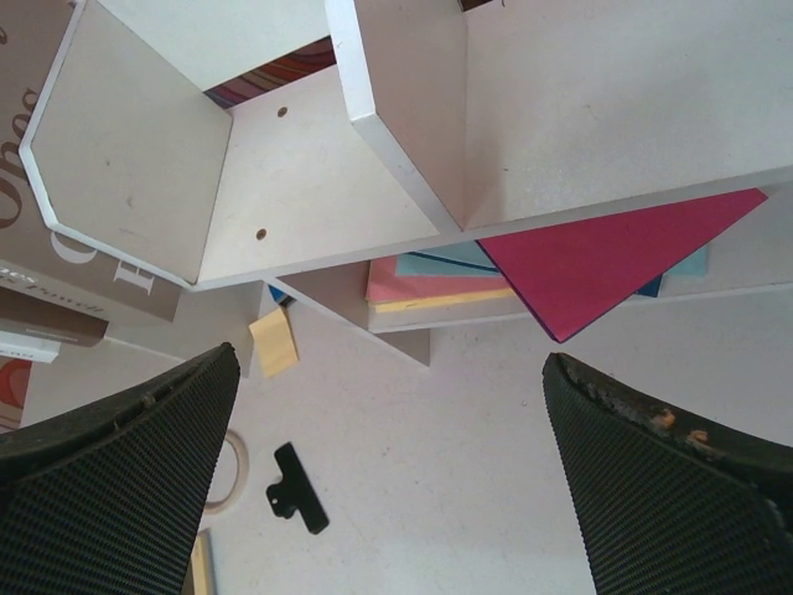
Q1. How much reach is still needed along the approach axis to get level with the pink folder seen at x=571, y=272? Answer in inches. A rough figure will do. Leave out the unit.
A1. 6

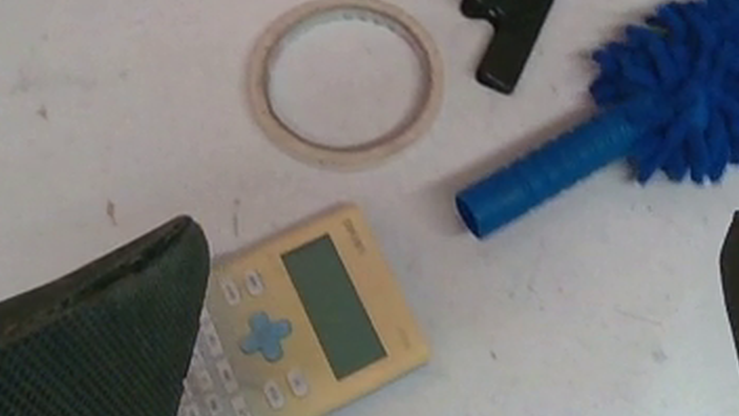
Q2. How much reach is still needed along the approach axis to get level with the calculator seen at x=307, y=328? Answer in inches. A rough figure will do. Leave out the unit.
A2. 3

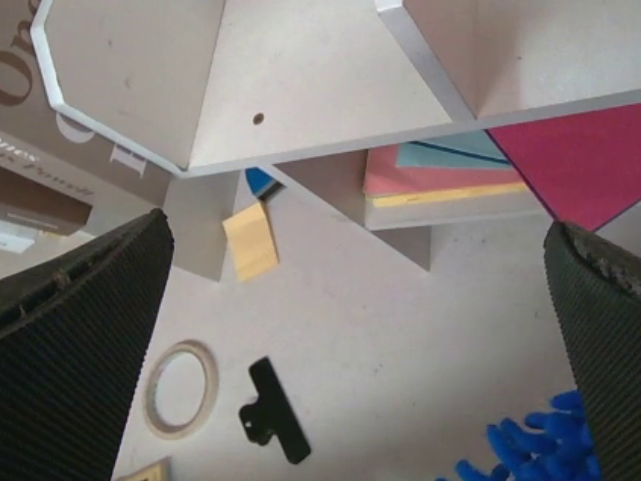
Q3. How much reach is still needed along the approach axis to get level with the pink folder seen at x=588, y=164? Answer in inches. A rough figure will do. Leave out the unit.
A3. 6

